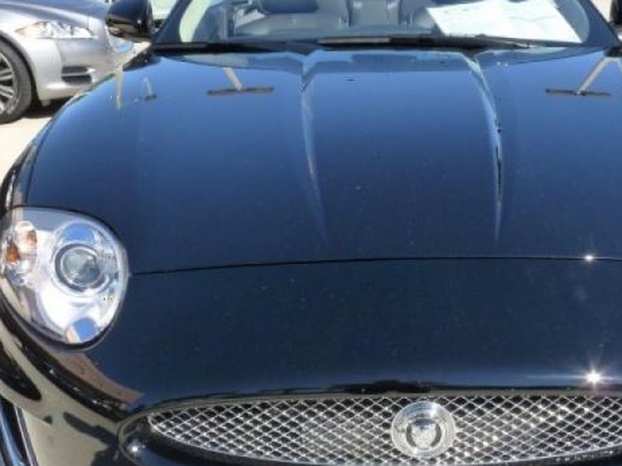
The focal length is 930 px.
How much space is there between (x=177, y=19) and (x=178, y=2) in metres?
0.19

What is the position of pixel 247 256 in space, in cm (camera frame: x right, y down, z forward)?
(-12, 4, 173)

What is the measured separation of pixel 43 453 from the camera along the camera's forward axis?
1740 mm

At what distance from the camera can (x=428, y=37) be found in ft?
9.50

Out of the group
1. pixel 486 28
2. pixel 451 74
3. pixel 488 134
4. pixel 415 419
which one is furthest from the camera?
pixel 486 28

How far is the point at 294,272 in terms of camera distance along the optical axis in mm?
1684

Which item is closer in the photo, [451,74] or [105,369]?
[105,369]

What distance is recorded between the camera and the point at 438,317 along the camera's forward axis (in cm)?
158

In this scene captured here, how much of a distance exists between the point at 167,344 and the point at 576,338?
2.27 ft

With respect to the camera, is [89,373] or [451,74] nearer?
[89,373]

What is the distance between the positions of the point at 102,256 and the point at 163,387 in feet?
1.08

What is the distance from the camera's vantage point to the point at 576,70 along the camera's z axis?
2.47 meters

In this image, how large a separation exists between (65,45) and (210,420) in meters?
5.60

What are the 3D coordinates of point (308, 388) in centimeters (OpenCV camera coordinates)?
(0, 25, 153)

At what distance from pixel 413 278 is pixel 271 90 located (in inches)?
35.1

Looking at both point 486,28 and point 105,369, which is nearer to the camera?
point 105,369

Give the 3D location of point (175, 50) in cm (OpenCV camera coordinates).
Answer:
(-42, -57, 293)

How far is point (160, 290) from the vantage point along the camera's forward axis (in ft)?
5.55

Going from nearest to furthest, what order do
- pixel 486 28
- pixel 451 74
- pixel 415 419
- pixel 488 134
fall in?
pixel 415 419 < pixel 488 134 < pixel 451 74 < pixel 486 28

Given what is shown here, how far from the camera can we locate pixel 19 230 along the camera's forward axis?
1881 mm

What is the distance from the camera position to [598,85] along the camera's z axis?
2.34 meters

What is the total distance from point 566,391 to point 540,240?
0.32 metres

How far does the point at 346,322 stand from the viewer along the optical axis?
1583 mm
